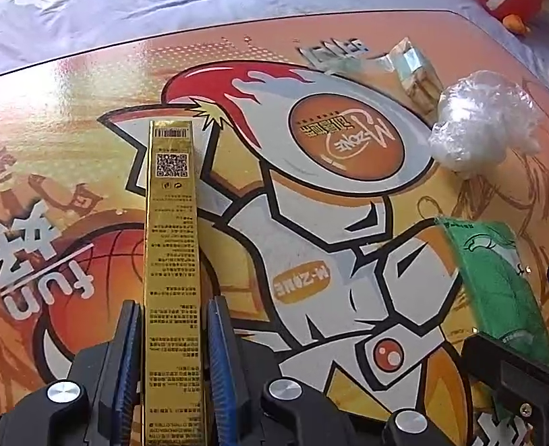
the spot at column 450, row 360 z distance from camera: 145 millimeters
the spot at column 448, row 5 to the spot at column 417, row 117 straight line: 1020 millimeters
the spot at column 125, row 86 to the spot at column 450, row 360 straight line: 191 millimeters
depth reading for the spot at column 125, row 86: 187 millimeters
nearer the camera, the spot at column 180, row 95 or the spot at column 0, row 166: the spot at column 0, row 166
